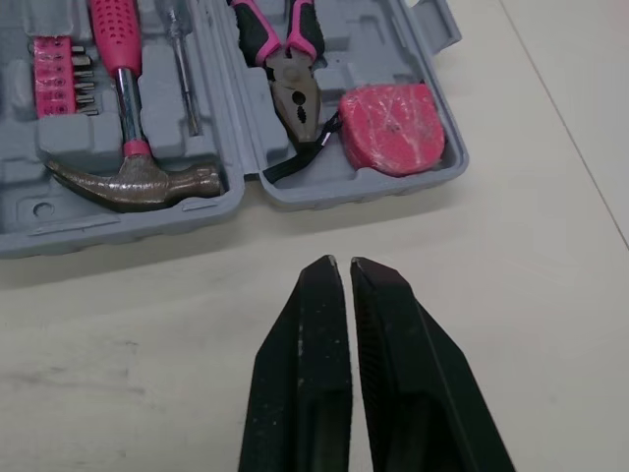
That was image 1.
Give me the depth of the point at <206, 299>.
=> 7.3 inches.
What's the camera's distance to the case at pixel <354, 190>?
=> 7.9 inches.
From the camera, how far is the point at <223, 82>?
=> 8.0 inches.
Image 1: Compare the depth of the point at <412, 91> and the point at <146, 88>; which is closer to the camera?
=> The point at <146, 88>.
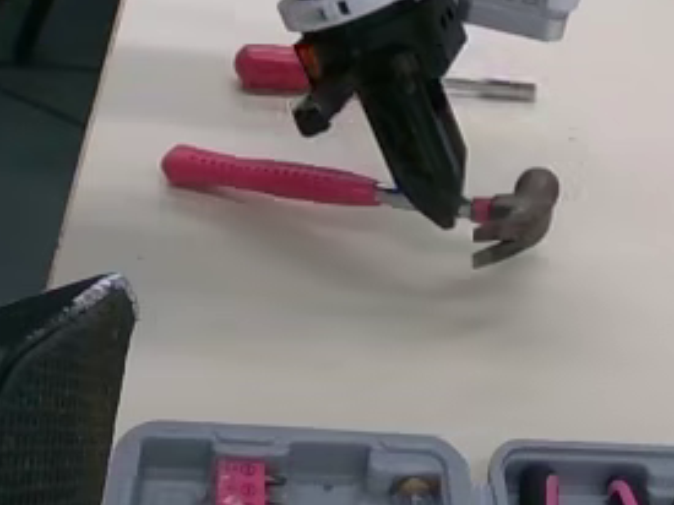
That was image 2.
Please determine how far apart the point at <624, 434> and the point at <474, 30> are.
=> 13.0 inches.
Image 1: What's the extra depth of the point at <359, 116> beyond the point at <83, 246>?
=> 1.5 inches.
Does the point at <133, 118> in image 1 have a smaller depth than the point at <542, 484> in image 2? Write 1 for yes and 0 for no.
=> 1
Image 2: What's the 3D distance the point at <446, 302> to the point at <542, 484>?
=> 4.4 inches.
